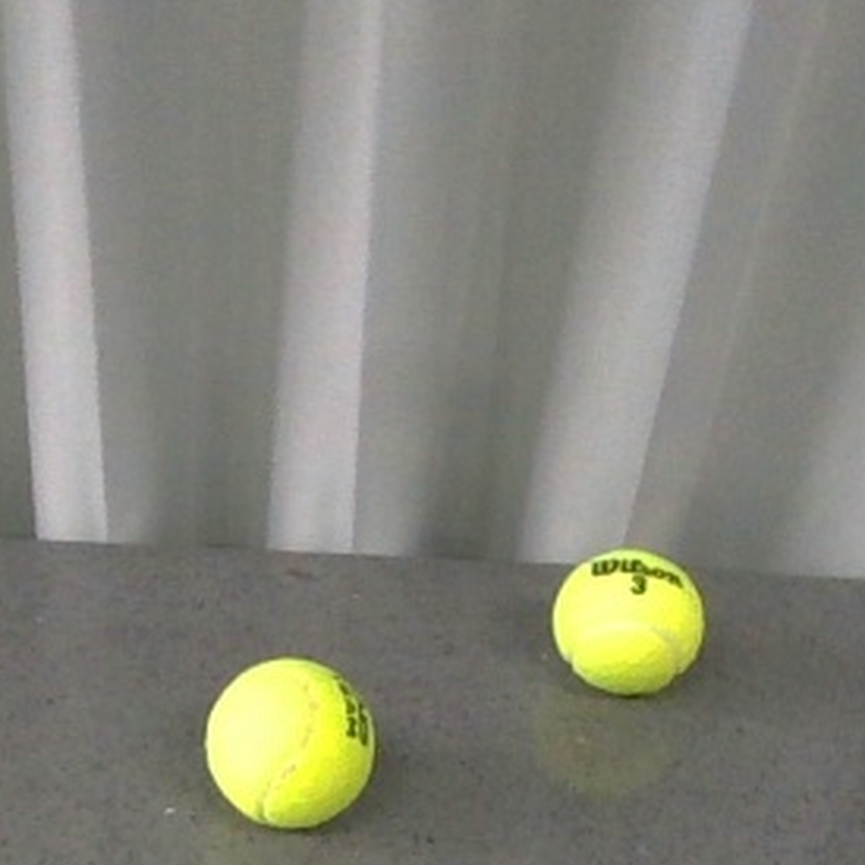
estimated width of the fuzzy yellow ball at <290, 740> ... 6.5 centimeters
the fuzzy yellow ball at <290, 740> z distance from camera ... 47.2 centimeters
